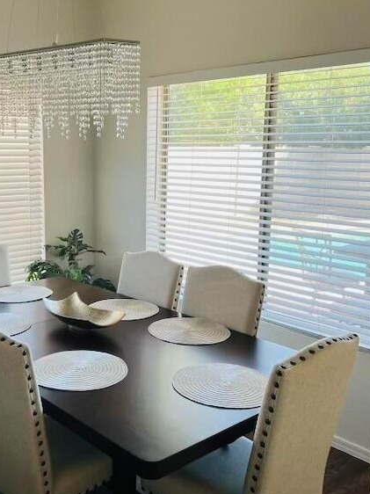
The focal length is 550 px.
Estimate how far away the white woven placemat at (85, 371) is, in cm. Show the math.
Edges: (34, 372), (127, 367)
Physical size: about 35.6 cm
Apparent size = sqrt((127 - 34)^2 + (372 - 367)^2) = 93 px
Depth = focal length * physical size / apparent size = 550 * 35.6 / 93 = 210.5 cm
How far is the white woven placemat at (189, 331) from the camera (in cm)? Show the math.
Edges: (147, 329), (230, 333)
Physical size: about 38.0 cm
Apparent size = sqrt((230 - 147)^2 + (333 - 329)^2) = 83 px
Depth = focal length * physical size / apparent size = 550 * 38.0 / 83 = 251.8 cm
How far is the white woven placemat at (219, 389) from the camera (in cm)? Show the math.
Edges: (173, 378), (265, 392)
Physical size: about 33.3 cm
Apparent size = sqrt((265 - 173)^2 + (392 - 378)^2) = 93 px
Depth = focal length * physical size / apparent size = 550 * 33.3 / 93 = 196.9 cm
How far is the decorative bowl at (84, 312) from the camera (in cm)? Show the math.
Edges: (46, 298), (113, 325)
Physical size: about 35.2 cm
Apparent size = sqrt((113 - 46)^2 + (325 - 298)^2) = 72 px
Depth = focal length * physical size / apparent size = 550 * 35.2 / 72 = 268.9 cm
